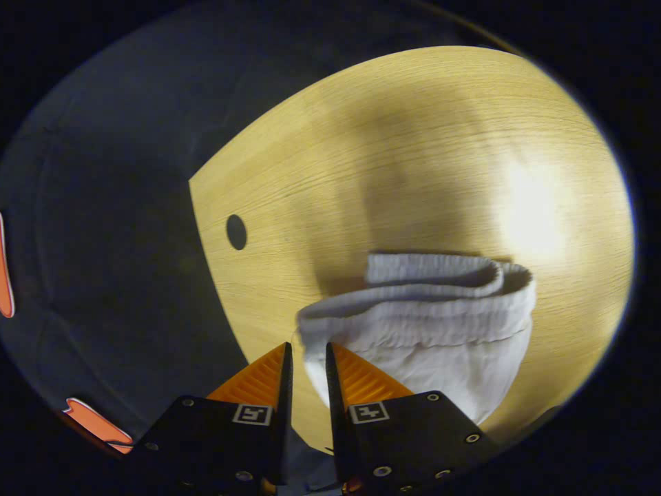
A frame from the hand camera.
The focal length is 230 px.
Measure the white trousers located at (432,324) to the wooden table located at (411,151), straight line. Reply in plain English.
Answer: It's about 6.2 in.
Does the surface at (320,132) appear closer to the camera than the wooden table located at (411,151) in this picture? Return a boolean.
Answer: false
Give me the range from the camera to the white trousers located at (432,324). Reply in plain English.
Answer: I'd estimate 5.9 in.
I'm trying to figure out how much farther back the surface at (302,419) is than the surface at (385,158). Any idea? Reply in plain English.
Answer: Just about 8.0 in.
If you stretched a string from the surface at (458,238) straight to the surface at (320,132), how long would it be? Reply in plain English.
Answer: Roughly 6.9 in in a straight line.
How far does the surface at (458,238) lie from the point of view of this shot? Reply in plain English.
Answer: 6.3 in or so.
